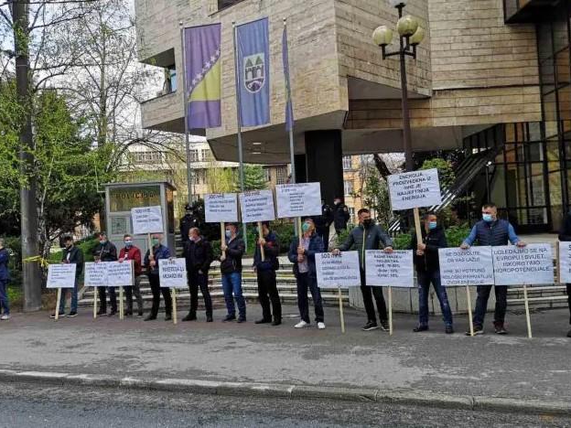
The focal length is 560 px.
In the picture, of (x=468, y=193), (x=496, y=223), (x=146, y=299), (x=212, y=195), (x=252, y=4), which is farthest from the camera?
(x=468, y=193)

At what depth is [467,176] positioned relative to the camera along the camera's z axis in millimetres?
24845

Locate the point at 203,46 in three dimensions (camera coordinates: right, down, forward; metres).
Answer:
(-2.54, -5.21, 17.48)

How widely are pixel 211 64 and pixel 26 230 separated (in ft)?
24.1

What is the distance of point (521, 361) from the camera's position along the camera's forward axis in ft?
22.3

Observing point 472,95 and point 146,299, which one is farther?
point 472,95

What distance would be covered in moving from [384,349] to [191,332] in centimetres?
371

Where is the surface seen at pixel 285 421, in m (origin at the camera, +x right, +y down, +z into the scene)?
(0.00, 1.94, 5.29)

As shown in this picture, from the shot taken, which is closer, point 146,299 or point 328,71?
point 146,299

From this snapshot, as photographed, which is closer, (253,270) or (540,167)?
(253,270)

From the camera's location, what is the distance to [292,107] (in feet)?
62.7

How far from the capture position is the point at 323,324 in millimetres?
9714

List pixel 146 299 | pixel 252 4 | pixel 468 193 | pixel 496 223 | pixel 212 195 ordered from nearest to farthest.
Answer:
pixel 496 223, pixel 212 195, pixel 146 299, pixel 252 4, pixel 468 193

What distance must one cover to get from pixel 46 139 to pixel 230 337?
30.3 feet

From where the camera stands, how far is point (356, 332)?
9.17m

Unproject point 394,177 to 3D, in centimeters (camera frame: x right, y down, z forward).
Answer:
(179, -59, 926)

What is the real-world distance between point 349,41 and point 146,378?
14957 mm

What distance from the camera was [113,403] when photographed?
608 centimetres

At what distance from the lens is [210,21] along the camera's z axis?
2208cm

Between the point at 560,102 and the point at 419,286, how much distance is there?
15977 millimetres

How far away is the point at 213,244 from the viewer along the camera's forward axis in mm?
20743

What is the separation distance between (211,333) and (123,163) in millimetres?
13899

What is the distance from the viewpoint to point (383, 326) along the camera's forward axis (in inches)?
371
